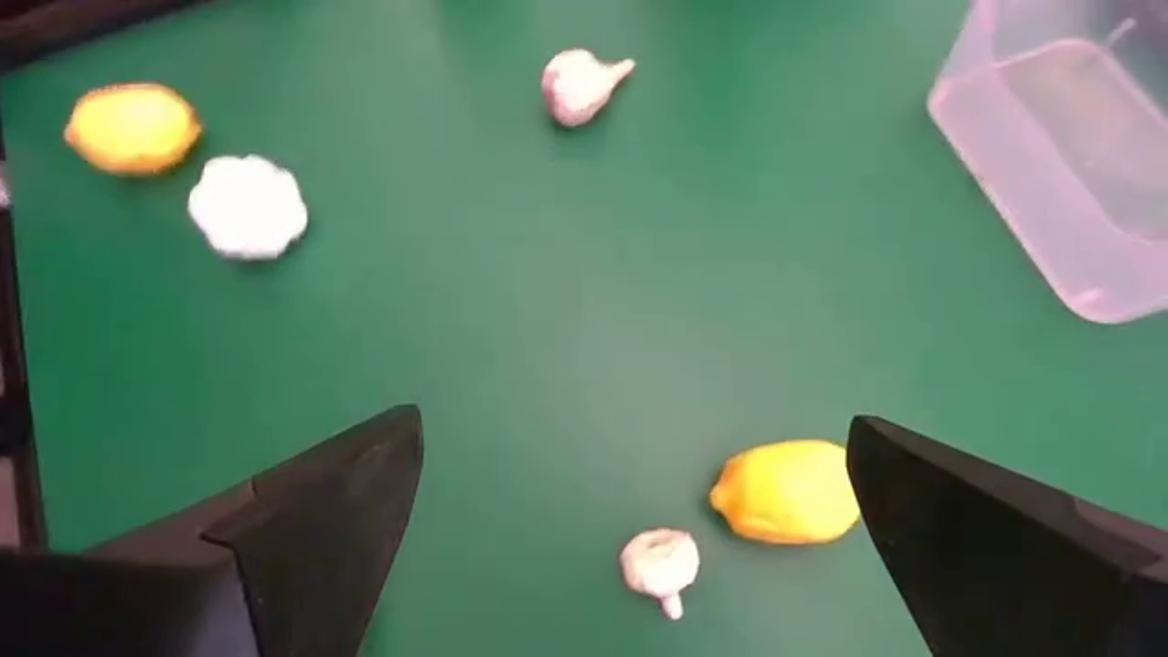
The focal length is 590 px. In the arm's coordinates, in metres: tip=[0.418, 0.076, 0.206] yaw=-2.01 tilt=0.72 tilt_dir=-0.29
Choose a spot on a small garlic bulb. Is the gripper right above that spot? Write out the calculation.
Small garlic bulb: at (659, 555)
Going straight down, the gripper lands at: (657, 509)
Offset right in the image: about 0.001 m
Offset up in the image: about -0.023 m
Image right, in the arm's axes = (cos(yaw), sin(yaw)) = (cos(-2.01), sin(-2.01)) = (-0.425, -0.905)
Image up, in the arm's axes = (-sin(yaw), cos(yaw)) = (0.905, -0.425)
Move = offset right * image right + offset up * image up = 0.001 * (-0.425, -0.905) + (-0.023) * (0.905, -0.425) = (-0.021, 0.009) m
New position = tip + move = (0.418, 0.076) + (-0.021, 0.009) = (0.397, 0.085) m
Length of the move = sqrt((-0.021)^2 + 0.009^2) = 0.023 m
Lined up (within 0.02 m)? 0.023 >= 0.02, so no
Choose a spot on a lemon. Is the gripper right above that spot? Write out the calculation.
Lemon: at (785, 499)
Going straight down, the gripper lands at: (657, 509)
Offset right in the image: about 0.056 m
Offset up in the image: about 0.001 m
Image right, in the arm's axes = (cos(yaw), sin(yaw)) = (cos(-2.01), sin(-2.01)) = (-0.425, -0.905)
Image up, in the arm's axes = (-sin(yaw), cos(yaw)) = (0.905, -0.425)
Move = offset right * image right + offset up * image up = 0.056 * (-0.425, -0.905) + 0.001 * (0.905, -0.425) = (-0.023, -0.051) m
New position = tip + move = (0.418, 0.076) + (-0.023, -0.051) = (0.395, 0.025) m
Length of the move = sqrt((-0.023)^2 + (-0.051)^2) = 0.056 m
Lined up (within 0.02 m)? 0.056 >= 0.02, so no
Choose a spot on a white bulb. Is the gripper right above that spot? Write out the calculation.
White bulb: at (245, 203)
Going straight down, the gripper lands at: (657, 509)
Offset right in the image: about -0.223 m
Offset up in the image: about 0.162 m
Image right, in the arm's axes = (cos(yaw), sin(yaw)) = (cos(-2.01), sin(-2.01)) = (-0.425, -0.905)
Image up, in the arm's axes = (-sin(yaw), cos(yaw)) = (0.905, -0.425)
Move = offset right * image right + offset up * image up = -0.223 * (-0.425, -0.905) + 0.162 * (0.905, -0.425) = (0.241, 0.133) m
New position = tip + move = (0.418, 0.076) + (0.241, 0.133) = (0.659, 0.209) m
Length of the move = sqrt(0.241^2 + 0.133^2) = 0.275 m
Lined up (within 0.02 m)? 0.275 >= 0.02, so no
